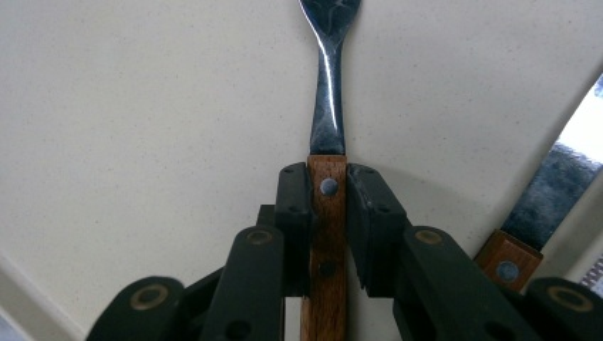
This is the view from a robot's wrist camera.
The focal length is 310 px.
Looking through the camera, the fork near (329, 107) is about 9.8 cm away.
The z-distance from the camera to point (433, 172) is 10.4 cm.
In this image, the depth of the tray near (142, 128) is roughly 13.3 cm.
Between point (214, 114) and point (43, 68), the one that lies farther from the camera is point (43, 68).
